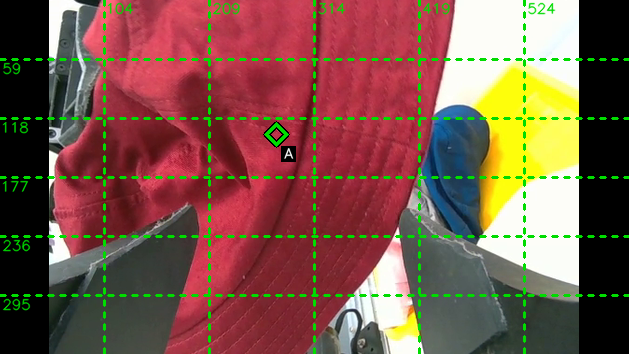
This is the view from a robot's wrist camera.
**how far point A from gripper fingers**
35 millimetres

